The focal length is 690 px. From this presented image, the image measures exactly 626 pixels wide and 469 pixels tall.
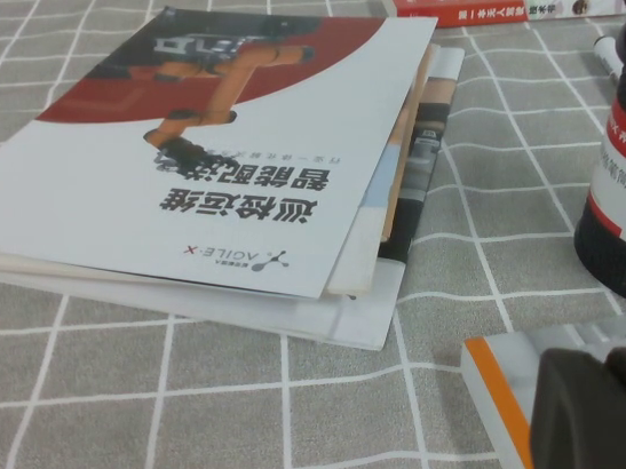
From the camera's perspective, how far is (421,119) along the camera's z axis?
16.47 inches

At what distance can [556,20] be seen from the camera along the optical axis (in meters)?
0.529

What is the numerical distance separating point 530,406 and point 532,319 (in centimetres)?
6.3

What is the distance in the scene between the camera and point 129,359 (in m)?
0.284

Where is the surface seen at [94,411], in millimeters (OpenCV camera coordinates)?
(-83, 67, 265)

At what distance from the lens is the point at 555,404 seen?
10.5cm

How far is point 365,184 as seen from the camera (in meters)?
0.338

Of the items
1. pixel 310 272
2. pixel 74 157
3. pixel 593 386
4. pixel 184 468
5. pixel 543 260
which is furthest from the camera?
pixel 74 157

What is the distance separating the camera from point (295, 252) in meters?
0.302

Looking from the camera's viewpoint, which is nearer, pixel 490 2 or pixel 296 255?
pixel 296 255

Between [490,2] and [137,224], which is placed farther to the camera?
[490,2]

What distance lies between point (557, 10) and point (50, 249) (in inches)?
16.02

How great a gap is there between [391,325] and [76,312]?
138mm

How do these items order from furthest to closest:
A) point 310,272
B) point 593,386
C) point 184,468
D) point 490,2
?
point 490,2, point 310,272, point 184,468, point 593,386

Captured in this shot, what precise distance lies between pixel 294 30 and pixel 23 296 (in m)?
0.279

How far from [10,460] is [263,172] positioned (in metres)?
0.175

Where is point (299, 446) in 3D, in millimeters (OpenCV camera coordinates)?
(-5, 77, 248)

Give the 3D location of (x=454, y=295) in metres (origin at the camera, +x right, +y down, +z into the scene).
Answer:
(0.063, 0.027, 0.304)

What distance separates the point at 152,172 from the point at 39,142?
0.256 ft

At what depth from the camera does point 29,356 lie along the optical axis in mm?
288

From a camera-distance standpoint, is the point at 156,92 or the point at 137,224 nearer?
the point at 137,224

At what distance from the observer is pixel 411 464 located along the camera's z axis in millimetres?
240

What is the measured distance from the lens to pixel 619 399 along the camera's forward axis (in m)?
0.091
